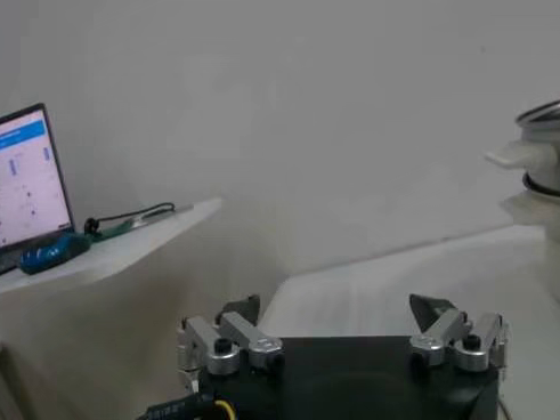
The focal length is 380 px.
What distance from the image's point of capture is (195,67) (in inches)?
29.89

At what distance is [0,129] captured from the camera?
2.473 ft

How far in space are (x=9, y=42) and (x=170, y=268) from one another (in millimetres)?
586

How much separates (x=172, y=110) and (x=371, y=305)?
0.550m

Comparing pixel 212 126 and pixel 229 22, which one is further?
pixel 212 126

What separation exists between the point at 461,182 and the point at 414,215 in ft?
0.349

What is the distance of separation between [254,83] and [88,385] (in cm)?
90.7

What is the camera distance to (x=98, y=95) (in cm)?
82.8

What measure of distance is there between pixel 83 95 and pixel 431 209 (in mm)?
760

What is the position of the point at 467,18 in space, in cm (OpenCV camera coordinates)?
(32.0, -32.6, 61.8)

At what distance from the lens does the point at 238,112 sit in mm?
759

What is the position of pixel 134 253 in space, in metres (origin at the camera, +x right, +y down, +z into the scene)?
(-0.158, 0.048, 0.425)

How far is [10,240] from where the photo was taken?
751 mm

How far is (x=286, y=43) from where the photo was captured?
27.71 inches

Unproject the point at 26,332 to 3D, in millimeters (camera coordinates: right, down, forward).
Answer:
(-673, 328, 1054)

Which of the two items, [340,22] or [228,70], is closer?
[340,22]

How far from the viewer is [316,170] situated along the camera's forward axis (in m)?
0.747

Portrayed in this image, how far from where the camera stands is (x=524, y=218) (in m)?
0.355

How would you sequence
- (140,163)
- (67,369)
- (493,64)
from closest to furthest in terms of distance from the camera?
1. (493,64)
2. (140,163)
3. (67,369)

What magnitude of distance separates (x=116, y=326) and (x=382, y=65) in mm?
865

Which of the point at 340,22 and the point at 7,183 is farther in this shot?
the point at 7,183

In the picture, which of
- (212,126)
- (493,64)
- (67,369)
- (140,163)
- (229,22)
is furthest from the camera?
(67,369)

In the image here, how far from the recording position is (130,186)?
2.827 ft
